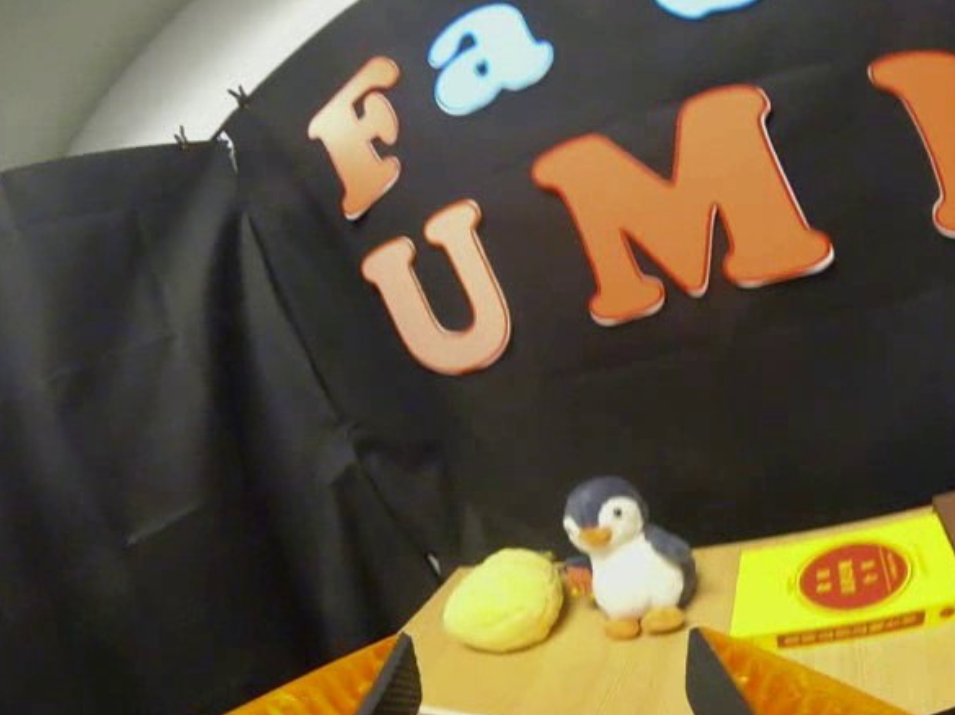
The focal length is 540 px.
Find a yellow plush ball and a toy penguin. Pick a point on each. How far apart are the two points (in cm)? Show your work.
Yellow plush ball: pixel (505, 599), depth: about 63.0 cm
Toy penguin: pixel (630, 557), depth: about 60.9 cm
Difference across the image: about 16.6 cm
Depth difference = 63.0 - 60.9 = 2.1 cm
Total distance = sqrt(difference across the image^2 + depth difference^2) = sqrt(16.6^2 + 2.1^2) = 16.7 cm
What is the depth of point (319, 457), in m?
1.08
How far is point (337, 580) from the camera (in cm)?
104.8
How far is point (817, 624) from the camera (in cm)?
45.1
